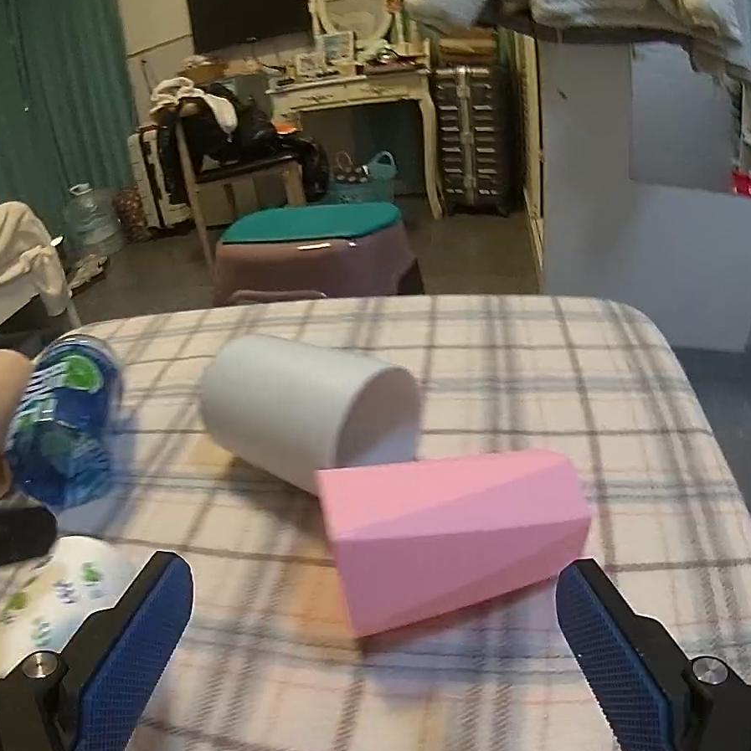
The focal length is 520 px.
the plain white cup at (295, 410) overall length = 115 mm
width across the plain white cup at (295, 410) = 64 mm
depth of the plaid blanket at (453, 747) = 153 mm
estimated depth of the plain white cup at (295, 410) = 221 mm
